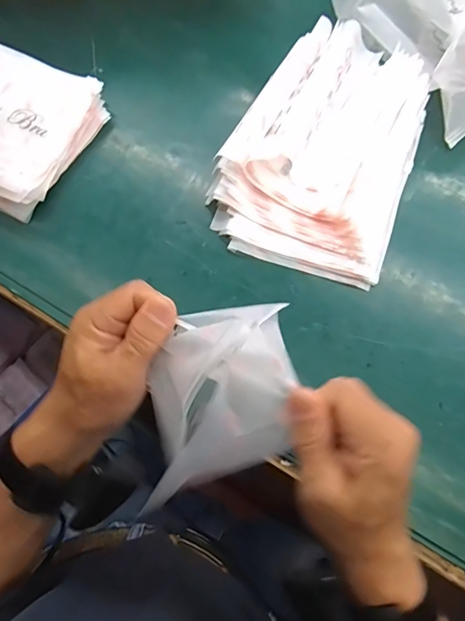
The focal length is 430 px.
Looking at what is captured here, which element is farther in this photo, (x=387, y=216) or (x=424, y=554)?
(x=387, y=216)

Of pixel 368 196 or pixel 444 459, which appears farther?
pixel 368 196

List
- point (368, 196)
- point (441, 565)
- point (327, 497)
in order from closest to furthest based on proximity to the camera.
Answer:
point (327, 497)
point (441, 565)
point (368, 196)

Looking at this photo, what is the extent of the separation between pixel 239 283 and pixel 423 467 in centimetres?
23.2

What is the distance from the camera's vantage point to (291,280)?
428 millimetres

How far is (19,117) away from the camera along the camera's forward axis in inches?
18.32

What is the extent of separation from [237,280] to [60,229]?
19.7cm

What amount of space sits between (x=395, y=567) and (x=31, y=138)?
49.9 centimetres

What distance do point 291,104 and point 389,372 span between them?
0.926 feet

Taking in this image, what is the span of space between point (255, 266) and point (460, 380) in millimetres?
216

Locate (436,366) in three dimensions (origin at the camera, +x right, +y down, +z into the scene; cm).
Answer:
(18.6, 5.1, 39.6)

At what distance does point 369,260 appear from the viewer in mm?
421

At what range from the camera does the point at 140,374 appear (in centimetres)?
28.4

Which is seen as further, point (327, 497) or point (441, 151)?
point (441, 151)

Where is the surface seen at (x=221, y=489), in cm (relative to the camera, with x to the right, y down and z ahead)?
(-1.4, 23.5, 57.1)

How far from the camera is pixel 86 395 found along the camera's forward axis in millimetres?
278

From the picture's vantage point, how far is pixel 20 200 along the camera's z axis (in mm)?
438

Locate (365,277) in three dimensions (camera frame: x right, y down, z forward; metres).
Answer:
(0.129, -0.032, 0.421)

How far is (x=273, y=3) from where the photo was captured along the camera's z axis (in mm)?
634

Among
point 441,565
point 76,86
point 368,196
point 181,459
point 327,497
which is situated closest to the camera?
point 327,497

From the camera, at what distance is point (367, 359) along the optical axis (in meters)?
0.401

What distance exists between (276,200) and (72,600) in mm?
376

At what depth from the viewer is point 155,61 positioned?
1.759 feet
